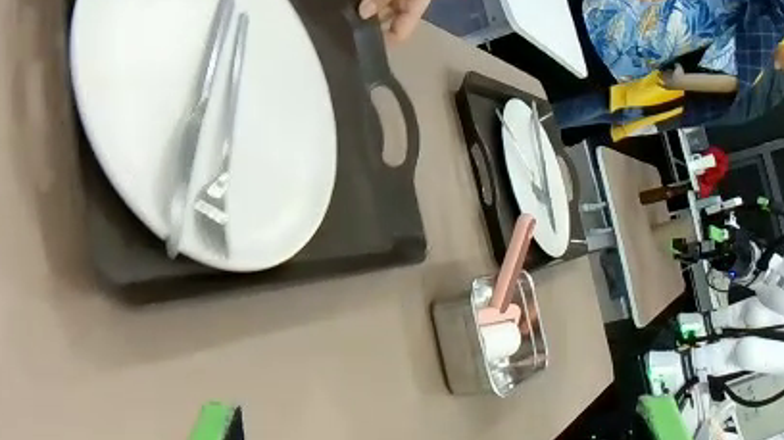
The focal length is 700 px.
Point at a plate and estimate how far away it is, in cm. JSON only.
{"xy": [515, 135], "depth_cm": 105.1}
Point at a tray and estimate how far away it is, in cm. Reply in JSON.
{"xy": [369, 231], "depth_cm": 65.4}
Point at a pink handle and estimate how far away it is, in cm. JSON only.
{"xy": [498, 304], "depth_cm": 74.7}
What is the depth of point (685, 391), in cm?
209.4
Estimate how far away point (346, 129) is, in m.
0.663
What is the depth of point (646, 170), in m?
2.732
